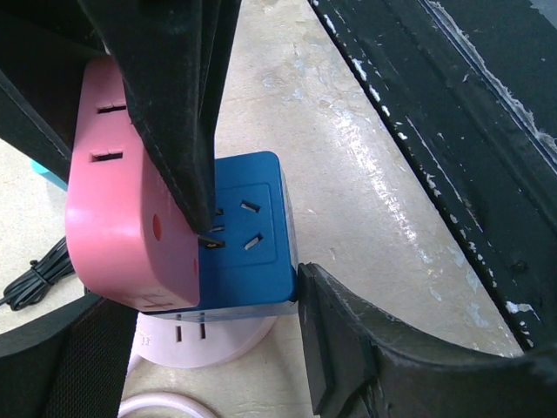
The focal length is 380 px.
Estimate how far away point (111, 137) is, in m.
0.079
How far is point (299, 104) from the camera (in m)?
0.252
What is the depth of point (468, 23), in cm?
23.8
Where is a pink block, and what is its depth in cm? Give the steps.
Pixel: (132, 239)
Opposite edges: (66, 219), (160, 175)
Apparent size = √((160 − 66)² + (219 − 175)²) = 104 px
Physical size ≈ 2.2 cm
Depth = focal length × physical size ÷ apparent size = 380 × 2.2 ÷ 104 = 8.0 cm
